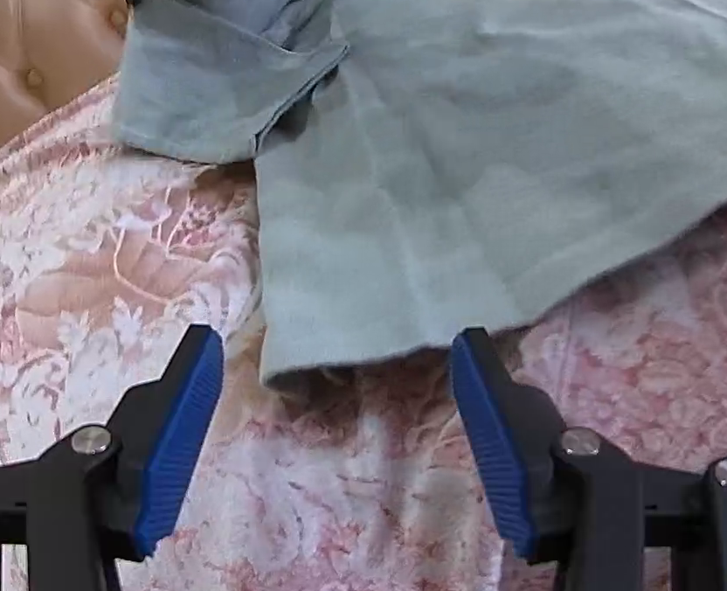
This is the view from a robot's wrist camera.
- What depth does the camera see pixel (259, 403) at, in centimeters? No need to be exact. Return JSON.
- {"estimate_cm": 17}
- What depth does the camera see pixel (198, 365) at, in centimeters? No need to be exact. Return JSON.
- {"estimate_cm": 11}
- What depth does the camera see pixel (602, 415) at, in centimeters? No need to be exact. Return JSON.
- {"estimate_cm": 13}
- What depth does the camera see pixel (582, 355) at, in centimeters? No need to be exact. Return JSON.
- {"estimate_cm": 14}
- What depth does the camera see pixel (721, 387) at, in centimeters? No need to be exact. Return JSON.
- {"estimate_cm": 12}
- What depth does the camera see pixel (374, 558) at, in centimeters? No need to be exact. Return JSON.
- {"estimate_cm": 13}
